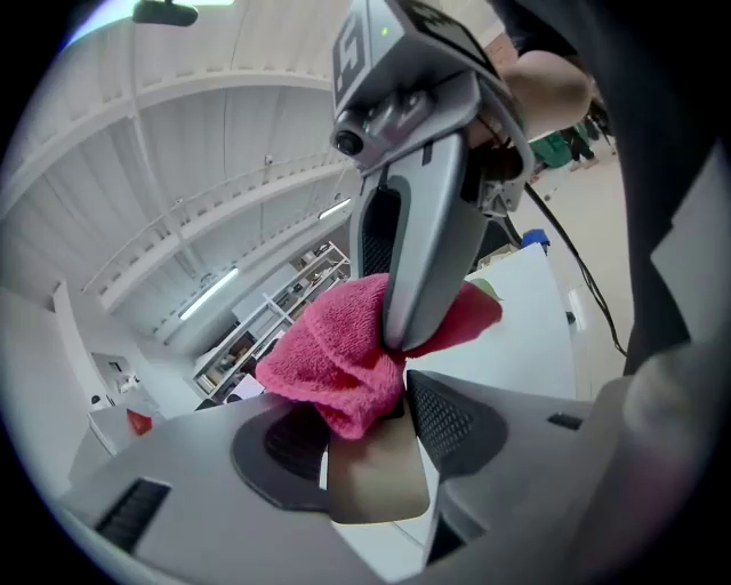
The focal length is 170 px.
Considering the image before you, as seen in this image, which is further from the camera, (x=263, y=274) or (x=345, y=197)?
(x=345, y=197)

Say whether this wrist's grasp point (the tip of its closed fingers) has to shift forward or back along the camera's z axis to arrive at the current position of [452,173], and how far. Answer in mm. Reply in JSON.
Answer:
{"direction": "back", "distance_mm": 47}

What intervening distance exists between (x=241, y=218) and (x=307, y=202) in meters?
1.618

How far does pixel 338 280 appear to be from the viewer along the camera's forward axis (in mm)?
3831

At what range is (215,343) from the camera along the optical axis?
3253mm

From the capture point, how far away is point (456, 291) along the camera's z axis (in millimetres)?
89

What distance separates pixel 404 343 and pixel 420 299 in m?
0.029

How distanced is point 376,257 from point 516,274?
54.8 cm

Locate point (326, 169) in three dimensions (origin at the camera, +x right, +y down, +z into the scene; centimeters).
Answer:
(-78.1, -222.8, 279.4)

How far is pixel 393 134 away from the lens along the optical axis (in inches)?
3.51

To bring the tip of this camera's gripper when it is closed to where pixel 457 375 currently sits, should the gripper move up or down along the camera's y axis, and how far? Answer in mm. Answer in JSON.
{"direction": "down", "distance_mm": 158}

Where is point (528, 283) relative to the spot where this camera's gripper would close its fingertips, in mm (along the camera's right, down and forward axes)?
(434, -68, 266)

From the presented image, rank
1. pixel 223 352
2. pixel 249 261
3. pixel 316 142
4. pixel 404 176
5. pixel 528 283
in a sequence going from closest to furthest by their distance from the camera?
pixel 404 176 < pixel 528 283 < pixel 316 142 < pixel 223 352 < pixel 249 261

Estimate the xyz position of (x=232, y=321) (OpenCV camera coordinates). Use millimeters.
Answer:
(-3322, 796, 3562)

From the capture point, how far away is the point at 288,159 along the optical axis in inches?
79.04

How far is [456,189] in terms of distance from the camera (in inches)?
2.57

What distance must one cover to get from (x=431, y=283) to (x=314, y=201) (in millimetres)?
4255

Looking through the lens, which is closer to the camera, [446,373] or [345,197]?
[446,373]

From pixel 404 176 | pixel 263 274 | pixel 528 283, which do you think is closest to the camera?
pixel 404 176

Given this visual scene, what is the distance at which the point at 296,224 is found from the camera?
147.85 inches

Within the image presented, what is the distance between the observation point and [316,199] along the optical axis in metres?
3.600

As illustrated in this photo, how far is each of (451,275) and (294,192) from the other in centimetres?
347.3

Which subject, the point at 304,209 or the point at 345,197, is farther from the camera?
the point at 345,197

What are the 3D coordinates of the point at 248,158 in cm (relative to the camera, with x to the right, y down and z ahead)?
(-139.0, -152.5, 147.7)

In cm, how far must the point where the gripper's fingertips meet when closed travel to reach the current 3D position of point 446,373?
39.1

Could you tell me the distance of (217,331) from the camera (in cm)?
311.4

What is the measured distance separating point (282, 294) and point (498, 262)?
11.155 feet
